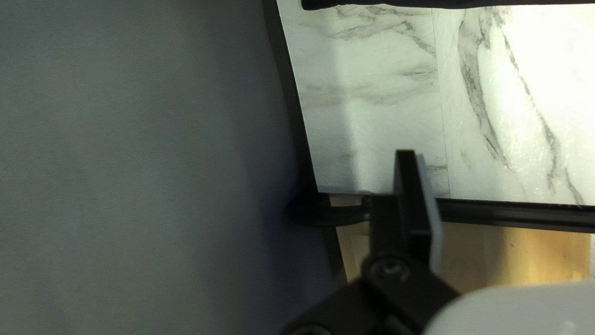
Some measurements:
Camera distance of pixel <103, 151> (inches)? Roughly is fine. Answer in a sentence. From where the picture was taken, pixel <103, 151> is about 15 inches away.
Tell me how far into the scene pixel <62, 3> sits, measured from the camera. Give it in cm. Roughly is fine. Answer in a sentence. Relative to the camera, pixel <62, 3> sits at a depth of 35 centimetres.
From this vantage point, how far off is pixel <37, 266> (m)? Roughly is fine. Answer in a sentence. The depth of pixel <37, 266> is 0.35 metres.
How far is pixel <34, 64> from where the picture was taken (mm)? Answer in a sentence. From the lens, pixel <34, 64> is about 341 millimetres away.
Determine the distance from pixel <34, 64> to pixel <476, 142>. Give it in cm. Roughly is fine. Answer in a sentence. A straight line from pixel <34, 64> to pixel <476, 142> would be 37 centimetres long.
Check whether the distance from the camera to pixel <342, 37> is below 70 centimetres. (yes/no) yes
